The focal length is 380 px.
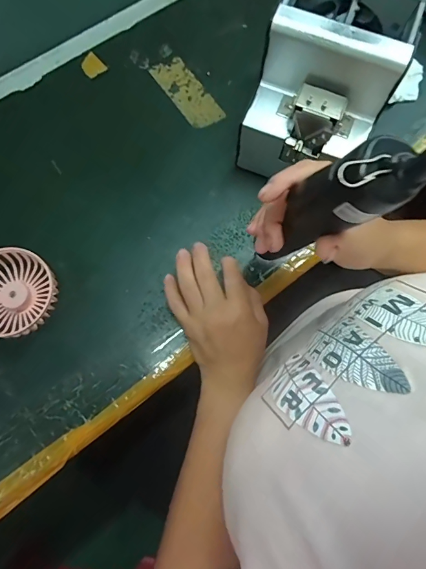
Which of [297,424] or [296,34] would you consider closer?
[297,424]

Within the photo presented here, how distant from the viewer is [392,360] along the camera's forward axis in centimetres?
25.0

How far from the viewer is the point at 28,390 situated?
38.3 cm

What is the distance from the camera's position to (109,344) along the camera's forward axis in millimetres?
394

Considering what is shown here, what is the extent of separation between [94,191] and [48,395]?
229mm

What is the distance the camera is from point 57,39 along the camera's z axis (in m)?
0.780

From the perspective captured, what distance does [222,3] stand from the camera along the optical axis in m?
0.508

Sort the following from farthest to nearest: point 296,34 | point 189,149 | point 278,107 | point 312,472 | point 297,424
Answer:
point 189,149
point 278,107
point 296,34
point 297,424
point 312,472

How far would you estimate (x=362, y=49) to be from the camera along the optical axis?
319mm

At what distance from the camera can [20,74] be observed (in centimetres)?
48.2

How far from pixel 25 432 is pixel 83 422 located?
0.056 meters

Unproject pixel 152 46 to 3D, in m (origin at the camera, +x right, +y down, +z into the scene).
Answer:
(-0.079, -0.309, 0.486)

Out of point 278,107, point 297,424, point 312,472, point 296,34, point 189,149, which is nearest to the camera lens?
point 312,472

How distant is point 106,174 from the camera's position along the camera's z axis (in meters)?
0.447

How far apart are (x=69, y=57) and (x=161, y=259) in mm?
298

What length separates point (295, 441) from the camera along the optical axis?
251 millimetres

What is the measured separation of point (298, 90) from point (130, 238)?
23.4cm

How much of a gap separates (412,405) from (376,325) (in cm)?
6.5

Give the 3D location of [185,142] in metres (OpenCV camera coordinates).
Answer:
(-0.034, -0.172, 0.456)

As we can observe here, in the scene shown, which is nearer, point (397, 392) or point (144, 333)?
point (397, 392)

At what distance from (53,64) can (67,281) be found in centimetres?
29.6

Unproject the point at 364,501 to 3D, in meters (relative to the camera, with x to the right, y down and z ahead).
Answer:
(0.082, 0.117, 0.206)

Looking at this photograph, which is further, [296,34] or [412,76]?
[412,76]
